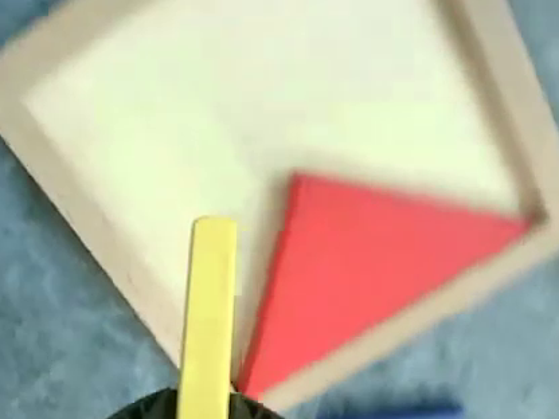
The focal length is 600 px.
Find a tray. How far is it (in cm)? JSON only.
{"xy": [98, 228], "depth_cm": 16.4}
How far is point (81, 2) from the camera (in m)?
0.15
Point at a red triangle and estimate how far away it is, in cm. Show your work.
Location: (367, 263)
Edges: (303, 174), (390, 317)
Size in the image = √((390 − 303)² + (317 − 174)²) = 167 px
Actual size ≈ 4.9 cm
Depth = focal length × actual size ÷ size in the image = 600 × 4.9 ÷ 167 = 17.6 cm
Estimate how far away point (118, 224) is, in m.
0.16
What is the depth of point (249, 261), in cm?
17.3
